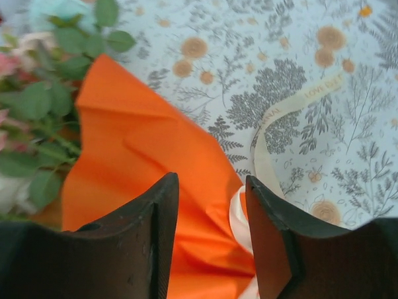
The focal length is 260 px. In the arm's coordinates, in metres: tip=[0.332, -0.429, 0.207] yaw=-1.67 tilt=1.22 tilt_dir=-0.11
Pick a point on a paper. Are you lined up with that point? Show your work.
Paper: at (132, 153)
Going straight down, the gripper lands at: (208, 205)
Offset right in the image ≈ -0.085 m
Offset up in the image ≈ 0.058 m
Image right, in the arm's axes = (cos(yaw), sin(yaw)) = (cos(-1.67), sin(-1.67)) = (-0.099, -0.995)
Image up, in the arm's axes = (-sin(yaw), cos(yaw)) = (0.995, -0.099)
Move = offset right × image right + offset up × image up = -0.085 × (-0.099, -0.995) + 0.058 × (0.995, -0.099) = (0.066, 0.079) m
Target = tip + move = (0.332, -0.429) + (0.066, 0.079) = (0.398, -0.350) m
Length of the move = √(0.066² + 0.079²) = 0.103 m
Lined up (within 0.02 m)? 0.103 ≥ 0.02, so no
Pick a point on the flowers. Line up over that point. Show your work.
Flowers: at (40, 106)
Going straight down, the gripper lands at: (208, 205)
Offset right in the image ≈ -0.180 m
Offset up in the image ≈ 0.098 m
Image right, in the arm's axes = (cos(yaw), sin(yaw)) = (cos(-1.67), sin(-1.67)) = (-0.099, -0.995)
Image up, in the arm's axes = (-sin(yaw), cos(yaw)) = (0.995, -0.099)
Move = offset right × image right + offset up × image up = -0.180 × (-0.099, -0.995) + 0.098 × (0.995, -0.099) = (0.115, 0.169) m
Target = tip + move = (0.332, -0.429) + (0.115, 0.169) = (0.447, -0.260) m
Length of the move = √(0.115² + 0.169²) = 0.204 m
Lined up already (within 0.02 m)? 0.204 ≥ 0.02, so no
